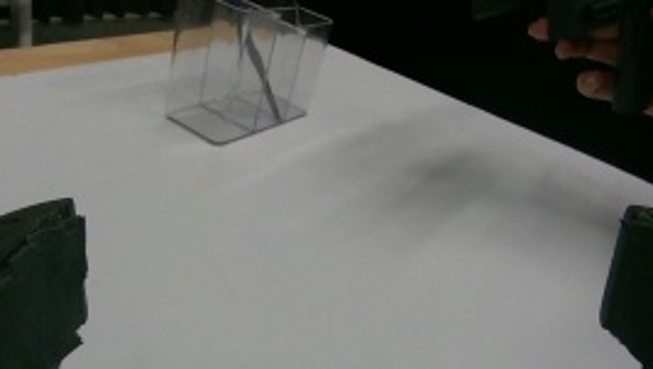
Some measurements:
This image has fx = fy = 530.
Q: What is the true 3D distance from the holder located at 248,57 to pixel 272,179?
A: 0.087 m
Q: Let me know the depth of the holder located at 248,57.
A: 0.373 m
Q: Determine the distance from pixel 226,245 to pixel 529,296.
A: 0.191 m
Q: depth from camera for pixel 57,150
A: 0.332 m
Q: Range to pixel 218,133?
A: 0.394 m
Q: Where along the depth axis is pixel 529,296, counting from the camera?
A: 0.337 m
